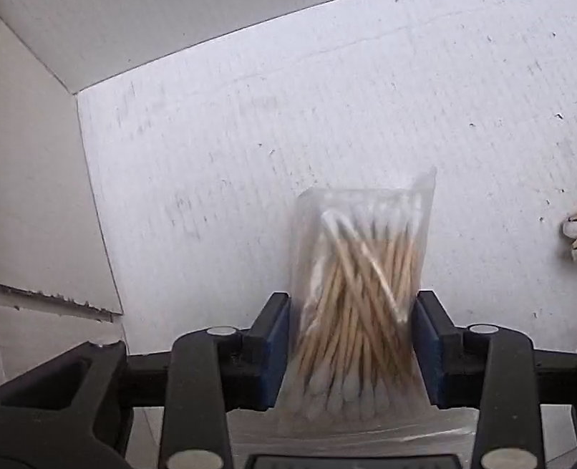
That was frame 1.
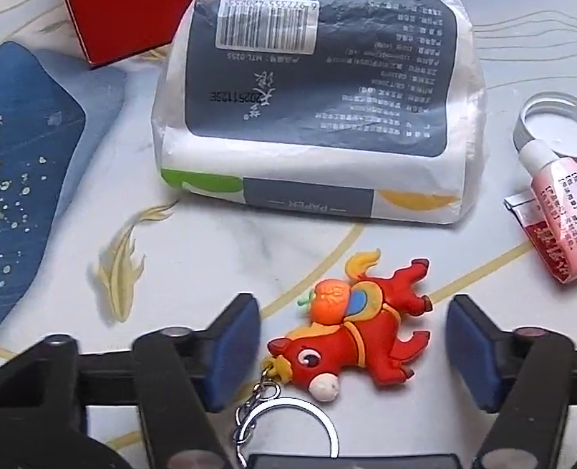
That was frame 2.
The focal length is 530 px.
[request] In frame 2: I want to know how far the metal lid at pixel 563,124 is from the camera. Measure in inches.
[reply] approx. 8.2 inches
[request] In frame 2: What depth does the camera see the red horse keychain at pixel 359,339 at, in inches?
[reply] approx. 6.0 inches
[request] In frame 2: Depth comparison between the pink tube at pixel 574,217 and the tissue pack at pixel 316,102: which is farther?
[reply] the tissue pack
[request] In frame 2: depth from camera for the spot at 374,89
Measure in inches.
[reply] approx. 7.0 inches
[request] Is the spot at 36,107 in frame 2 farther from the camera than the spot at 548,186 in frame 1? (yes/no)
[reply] yes
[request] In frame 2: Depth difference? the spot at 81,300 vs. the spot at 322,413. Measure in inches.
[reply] approx. 1.1 inches
